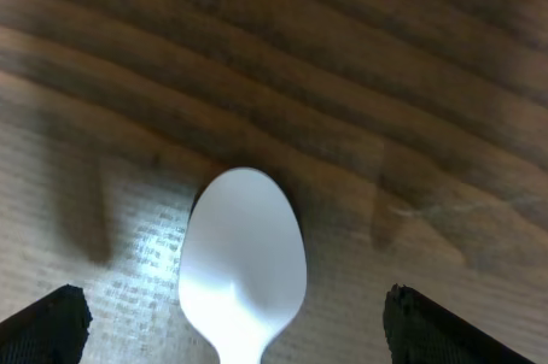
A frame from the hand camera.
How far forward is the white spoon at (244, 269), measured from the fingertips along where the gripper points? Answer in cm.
about 0.8 cm
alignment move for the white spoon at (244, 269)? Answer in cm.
right by 0.4 cm, then up by 0.6 cm
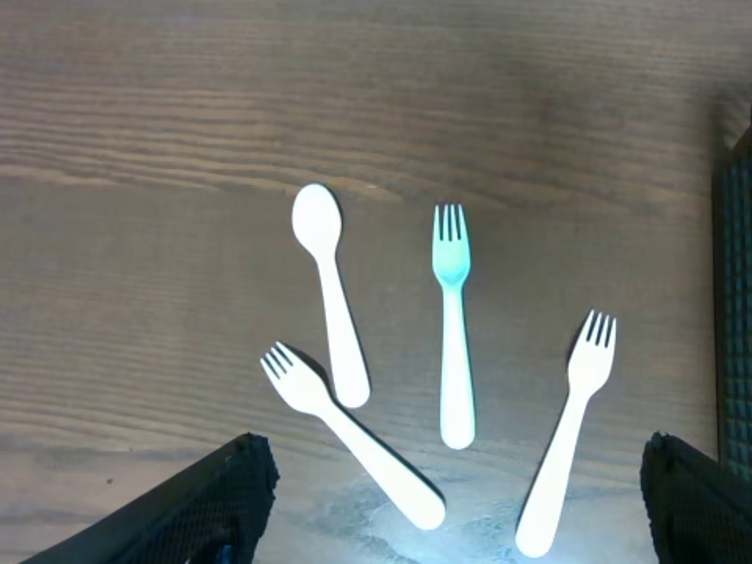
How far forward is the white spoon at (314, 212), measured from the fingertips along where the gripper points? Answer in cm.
about 27.6 cm
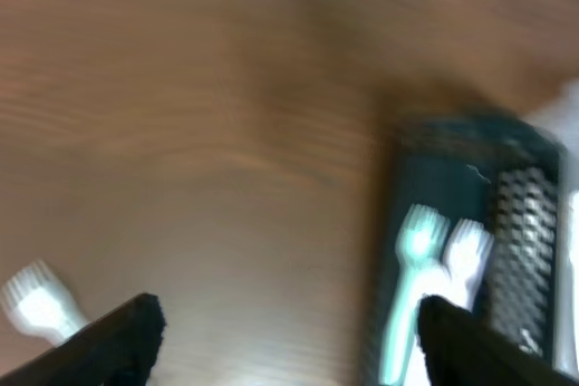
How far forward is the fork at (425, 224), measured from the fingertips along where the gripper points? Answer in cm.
about 21.5 cm
